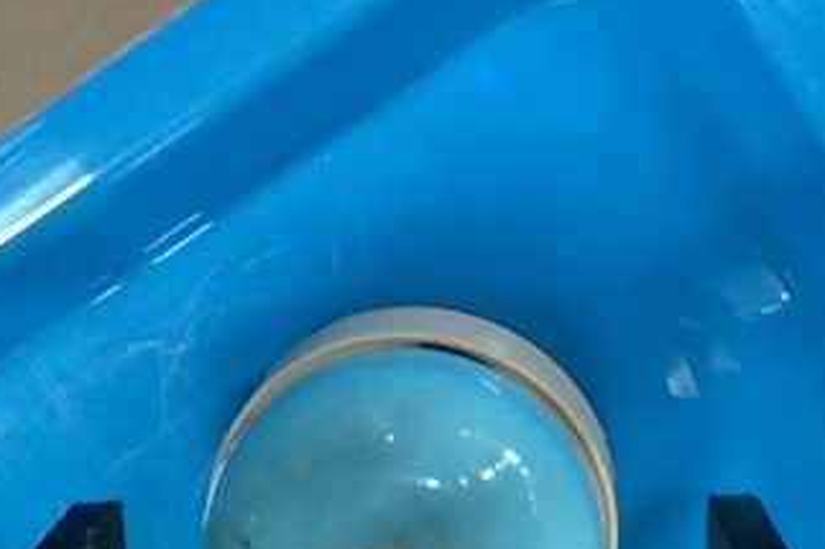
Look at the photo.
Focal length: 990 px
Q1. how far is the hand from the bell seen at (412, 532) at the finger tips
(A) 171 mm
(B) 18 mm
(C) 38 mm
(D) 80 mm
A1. (C) 38 mm

